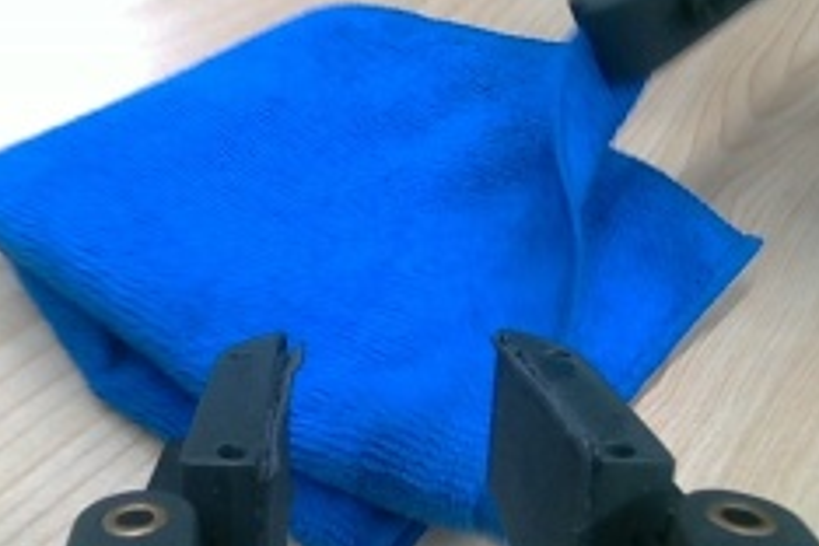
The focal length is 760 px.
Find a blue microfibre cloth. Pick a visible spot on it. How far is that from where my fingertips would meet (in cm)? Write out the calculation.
Where the fingertips would meet: at (380, 403), depth ≈ 11.4 cm
Blue microfibre cloth: at (362, 190), depth ≈ 19.7 cm
Ahead = object depth - fingertip depth = 19.7 - 11.4 = 8.3 cm
Right of the fingertips ≈ 0.2 cm
Down from the fingertips ≈ -5.0 cm
Total distance = sqrt(ahead^2 + right^2 + down^2) = sqrt(8.3^2 + 0.2^2 + (-5.0)^2) = 9.7 cm
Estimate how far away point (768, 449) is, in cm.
18.4
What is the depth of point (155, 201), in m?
0.183
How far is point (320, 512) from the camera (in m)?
0.151
